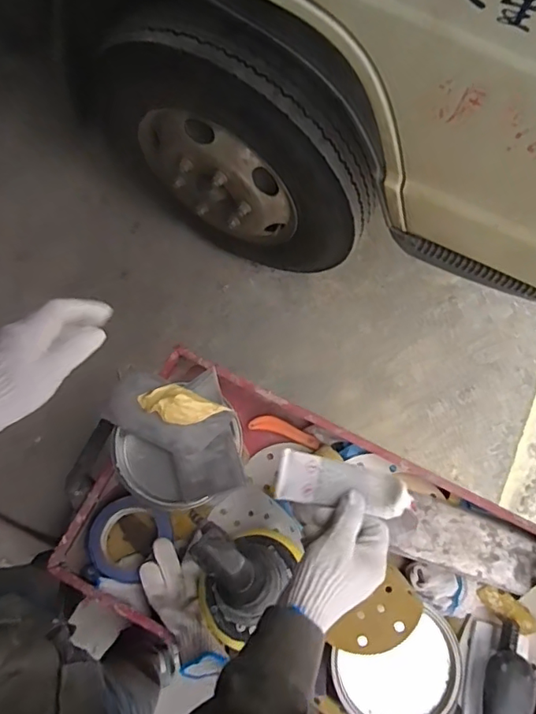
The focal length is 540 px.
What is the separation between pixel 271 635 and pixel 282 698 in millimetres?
47

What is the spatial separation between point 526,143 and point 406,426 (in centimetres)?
88.1

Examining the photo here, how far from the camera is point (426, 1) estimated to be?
0.66 meters

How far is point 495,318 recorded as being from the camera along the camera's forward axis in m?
1.57

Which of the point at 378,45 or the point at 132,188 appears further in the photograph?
the point at 132,188

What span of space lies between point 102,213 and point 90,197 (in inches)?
2.28

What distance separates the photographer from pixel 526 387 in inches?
59.45

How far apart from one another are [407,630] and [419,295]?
3.731ft

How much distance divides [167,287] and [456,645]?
49.86 inches

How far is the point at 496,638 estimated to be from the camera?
0.68 m

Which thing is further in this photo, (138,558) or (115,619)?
(115,619)

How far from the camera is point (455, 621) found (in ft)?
2.30

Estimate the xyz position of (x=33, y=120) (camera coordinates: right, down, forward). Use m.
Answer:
(-0.726, -0.731, 1.659)

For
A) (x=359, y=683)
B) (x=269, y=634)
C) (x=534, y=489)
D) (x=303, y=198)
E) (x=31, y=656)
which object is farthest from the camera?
(x=534, y=489)

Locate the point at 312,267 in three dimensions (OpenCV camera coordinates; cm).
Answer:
(11.9, -24.0, 143.7)

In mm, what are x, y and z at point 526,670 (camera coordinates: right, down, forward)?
(307, 371, 635)

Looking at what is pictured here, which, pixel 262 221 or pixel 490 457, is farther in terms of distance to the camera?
pixel 490 457

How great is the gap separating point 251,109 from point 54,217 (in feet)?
2.91

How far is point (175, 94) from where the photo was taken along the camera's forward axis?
112.5 cm

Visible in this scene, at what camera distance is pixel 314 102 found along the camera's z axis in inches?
40.68

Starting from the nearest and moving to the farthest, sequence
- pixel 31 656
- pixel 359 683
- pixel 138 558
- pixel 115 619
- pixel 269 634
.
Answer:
1. pixel 31 656
2. pixel 269 634
3. pixel 359 683
4. pixel 138 558
5. pixel 115 619

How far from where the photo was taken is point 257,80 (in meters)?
0.98

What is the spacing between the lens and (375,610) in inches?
25.13
